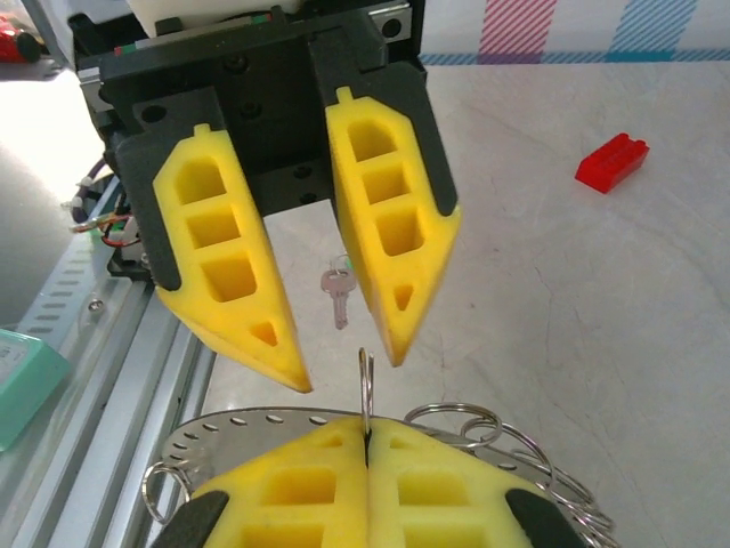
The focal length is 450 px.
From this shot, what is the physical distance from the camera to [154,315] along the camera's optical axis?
323 millimetres

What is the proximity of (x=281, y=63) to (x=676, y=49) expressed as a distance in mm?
706

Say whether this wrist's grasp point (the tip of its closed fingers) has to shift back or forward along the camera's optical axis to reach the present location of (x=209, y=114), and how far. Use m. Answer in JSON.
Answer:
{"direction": "forward", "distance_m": 0.017}

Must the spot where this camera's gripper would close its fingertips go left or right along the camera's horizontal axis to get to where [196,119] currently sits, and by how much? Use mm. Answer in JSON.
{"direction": "left", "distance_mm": 41}

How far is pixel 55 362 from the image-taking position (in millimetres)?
276

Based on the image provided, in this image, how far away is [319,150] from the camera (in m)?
0.148

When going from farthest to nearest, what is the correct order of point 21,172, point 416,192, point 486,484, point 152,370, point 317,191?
point 21,172, point 152,370, point 317,191, point 416,192, point 486,484

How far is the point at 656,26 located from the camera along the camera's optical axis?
0.579m

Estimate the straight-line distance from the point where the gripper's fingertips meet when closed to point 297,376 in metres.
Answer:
0.021

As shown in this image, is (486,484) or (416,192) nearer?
(486,484)

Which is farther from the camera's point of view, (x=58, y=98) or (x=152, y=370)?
(x=58, y=98)

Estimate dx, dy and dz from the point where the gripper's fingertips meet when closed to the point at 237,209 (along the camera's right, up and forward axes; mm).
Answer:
(-29, 50, 10)

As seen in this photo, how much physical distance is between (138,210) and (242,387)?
20.3cm

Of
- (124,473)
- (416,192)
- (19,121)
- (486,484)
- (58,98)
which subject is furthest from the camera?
(58,98)

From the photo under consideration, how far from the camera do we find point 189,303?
99 mm

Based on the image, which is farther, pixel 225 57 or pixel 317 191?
pixel 317 191

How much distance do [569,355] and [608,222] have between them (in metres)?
0.143

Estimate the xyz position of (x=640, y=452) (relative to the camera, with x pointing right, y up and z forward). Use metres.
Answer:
(0.158, -0.100, 0.250)

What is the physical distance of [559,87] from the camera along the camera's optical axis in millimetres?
518

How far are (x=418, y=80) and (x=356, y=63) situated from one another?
0.016 m

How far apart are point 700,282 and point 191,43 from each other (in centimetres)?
36.7

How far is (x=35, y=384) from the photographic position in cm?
26.6

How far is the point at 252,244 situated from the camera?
4.00 inches

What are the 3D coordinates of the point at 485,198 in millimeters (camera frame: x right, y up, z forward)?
(111, 68, 395)

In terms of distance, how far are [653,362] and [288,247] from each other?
0.887 feet

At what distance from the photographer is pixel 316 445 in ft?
0.257

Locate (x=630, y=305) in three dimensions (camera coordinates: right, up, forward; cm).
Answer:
(19.1, -2.1, 31.5)
